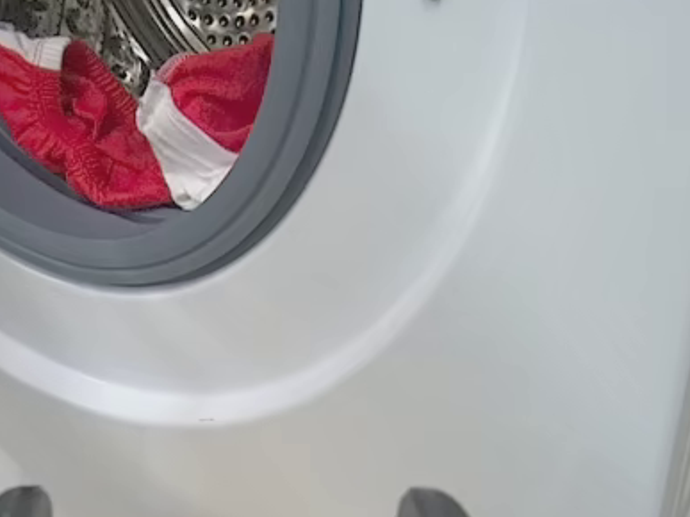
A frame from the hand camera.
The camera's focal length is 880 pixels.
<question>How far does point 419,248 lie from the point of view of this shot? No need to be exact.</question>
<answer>37 cm.</answer>
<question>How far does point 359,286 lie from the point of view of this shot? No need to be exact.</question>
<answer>39 cm.</answer>
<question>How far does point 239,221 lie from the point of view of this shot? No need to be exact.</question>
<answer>40 cm.</answer>
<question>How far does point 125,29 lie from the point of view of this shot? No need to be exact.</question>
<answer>59 cm.</answer>
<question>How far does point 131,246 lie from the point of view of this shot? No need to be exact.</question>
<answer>44 cm.</answer>
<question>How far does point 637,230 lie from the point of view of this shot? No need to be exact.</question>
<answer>31 cm.</answer>
